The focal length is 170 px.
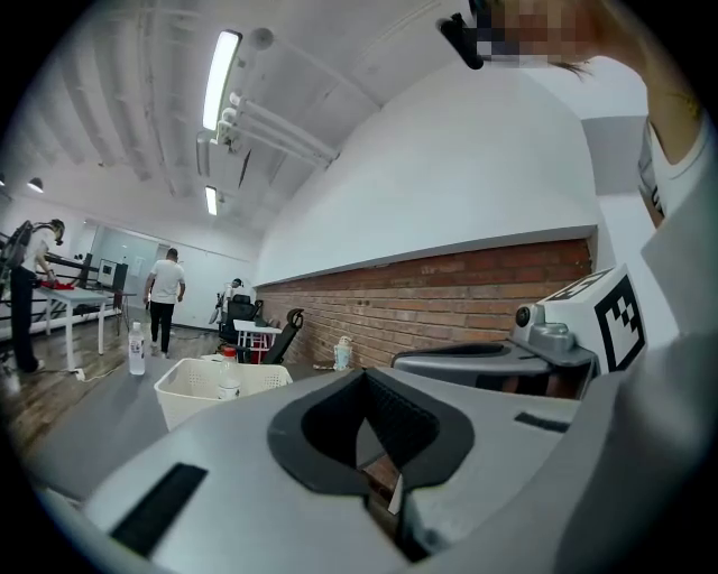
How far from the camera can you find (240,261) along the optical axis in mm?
4231

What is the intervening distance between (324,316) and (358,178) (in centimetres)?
116.8

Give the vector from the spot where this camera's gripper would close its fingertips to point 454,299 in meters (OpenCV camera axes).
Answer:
(0.401, 0.011, 0.571)

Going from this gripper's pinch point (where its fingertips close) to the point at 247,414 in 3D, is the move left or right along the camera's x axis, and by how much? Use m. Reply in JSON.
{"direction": "left", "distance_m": 0.053}

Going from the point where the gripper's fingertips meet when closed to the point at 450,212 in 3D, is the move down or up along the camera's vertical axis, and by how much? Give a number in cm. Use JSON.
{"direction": "up", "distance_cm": 35.6}

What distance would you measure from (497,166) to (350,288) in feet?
3.566

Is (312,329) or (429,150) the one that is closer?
(429,150)

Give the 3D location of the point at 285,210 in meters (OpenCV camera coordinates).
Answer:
(-1.465, -1.467, 3.009)

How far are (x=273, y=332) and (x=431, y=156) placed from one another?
232.0 centimetres

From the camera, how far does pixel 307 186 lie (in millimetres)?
2245

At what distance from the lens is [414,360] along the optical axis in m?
0.115

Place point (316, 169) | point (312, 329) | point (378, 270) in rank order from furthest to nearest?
point (316, 169), point (312, 329), point (378, 270)

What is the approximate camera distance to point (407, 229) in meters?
0.778

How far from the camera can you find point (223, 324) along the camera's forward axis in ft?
8.248

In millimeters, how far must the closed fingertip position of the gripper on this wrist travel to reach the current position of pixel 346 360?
956

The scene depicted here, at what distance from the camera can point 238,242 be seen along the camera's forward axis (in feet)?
13.766

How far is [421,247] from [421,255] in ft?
0.209

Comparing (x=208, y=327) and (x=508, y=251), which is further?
(x=208, y=327)

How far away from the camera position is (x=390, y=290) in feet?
3.128

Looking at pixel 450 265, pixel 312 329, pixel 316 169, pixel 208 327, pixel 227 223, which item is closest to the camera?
pixel 450 265

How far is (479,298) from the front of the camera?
0.606m

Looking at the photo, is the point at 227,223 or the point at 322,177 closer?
the point at 322,177

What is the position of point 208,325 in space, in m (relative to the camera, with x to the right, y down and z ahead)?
(-3.967, 1.063, 3.488)

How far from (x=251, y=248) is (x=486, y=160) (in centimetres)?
547.0

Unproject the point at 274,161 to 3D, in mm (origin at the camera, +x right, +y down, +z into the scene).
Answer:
(-1361, -1948, 2168)

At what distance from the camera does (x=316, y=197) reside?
1.810 metres

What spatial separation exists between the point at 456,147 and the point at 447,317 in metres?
0.827
